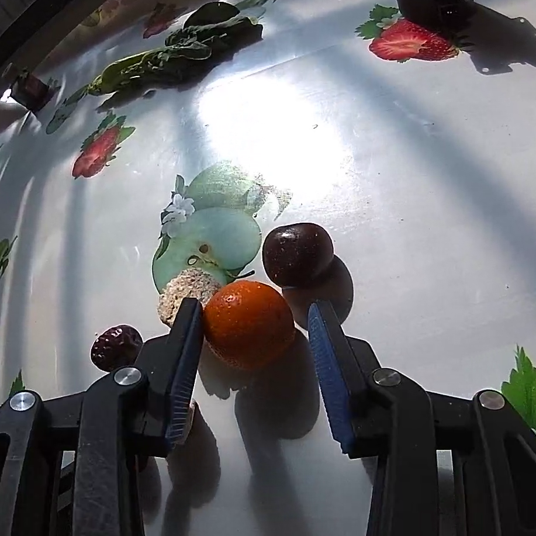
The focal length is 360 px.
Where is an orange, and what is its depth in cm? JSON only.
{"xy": [246, 318], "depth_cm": 11.1}
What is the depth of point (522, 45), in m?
0.15
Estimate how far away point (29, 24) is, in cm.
114.8
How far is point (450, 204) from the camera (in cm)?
12.7
